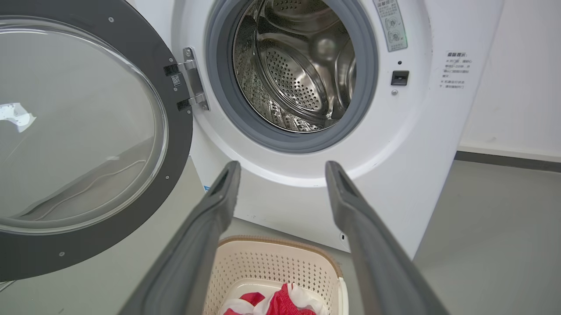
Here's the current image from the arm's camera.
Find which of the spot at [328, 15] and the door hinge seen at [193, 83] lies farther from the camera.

the spot at [328, 15]

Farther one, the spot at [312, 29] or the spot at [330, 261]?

the spot at [312, 29]

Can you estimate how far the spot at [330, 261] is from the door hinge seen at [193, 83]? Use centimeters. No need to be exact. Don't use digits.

forty-eight centimetres

